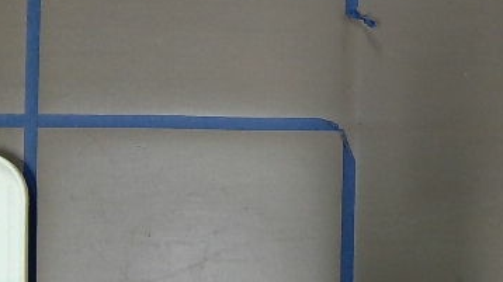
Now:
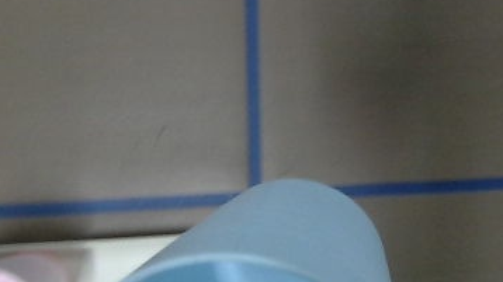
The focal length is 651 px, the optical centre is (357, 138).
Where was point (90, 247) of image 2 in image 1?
out of view
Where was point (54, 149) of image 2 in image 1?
out of view
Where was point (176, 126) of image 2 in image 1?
out of view
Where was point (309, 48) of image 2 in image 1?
out of view
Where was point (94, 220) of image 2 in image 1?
out of view
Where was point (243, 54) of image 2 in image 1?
out of view
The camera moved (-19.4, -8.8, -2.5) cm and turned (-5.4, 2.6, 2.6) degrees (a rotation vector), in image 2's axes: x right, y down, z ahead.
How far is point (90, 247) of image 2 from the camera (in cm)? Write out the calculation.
Same point in image 1: out of view, so can't triangulate
Depth ≈ 49.1 cm
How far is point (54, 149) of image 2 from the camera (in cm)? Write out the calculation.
Same point in image 1: out of view, so can't triangulate
Depth ≈ 48.6 cm
